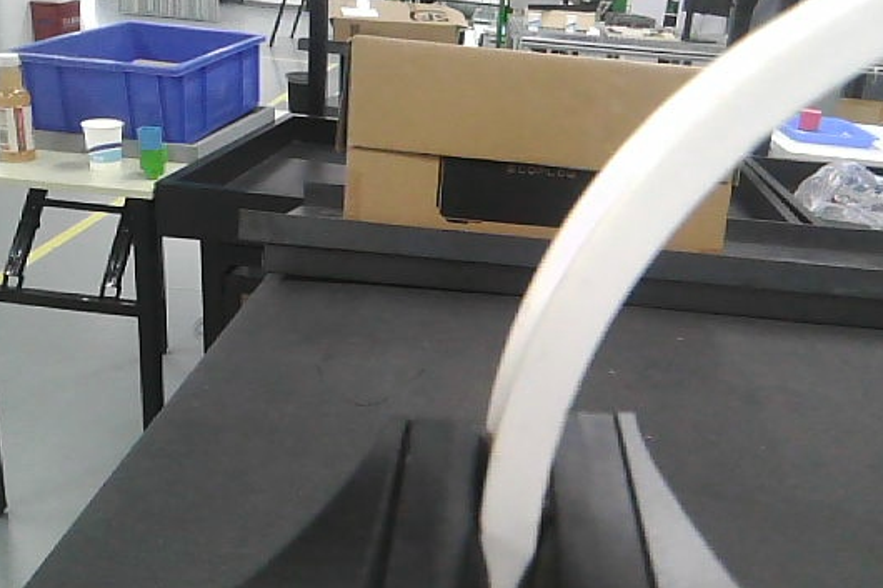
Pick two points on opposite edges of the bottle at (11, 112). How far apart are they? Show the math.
Actual size ≈ 18.7 cm
Edge pixels: (7, 53), (16, 161)
Size in the image = √((16 - 7)² + (161 - 53)²) = 108 px
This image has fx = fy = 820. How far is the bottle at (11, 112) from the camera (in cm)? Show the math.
Depth = focal length · actual size / size in the image = 820 · 18.7 / 108 = 142.0 cm
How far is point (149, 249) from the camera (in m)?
1.444
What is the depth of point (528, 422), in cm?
8.6
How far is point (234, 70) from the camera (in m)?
1.738
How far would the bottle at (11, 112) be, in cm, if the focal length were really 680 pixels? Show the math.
Depth = focal length · actual size / size in the image = 680 · 18.7 / 108 = 117.7 cm
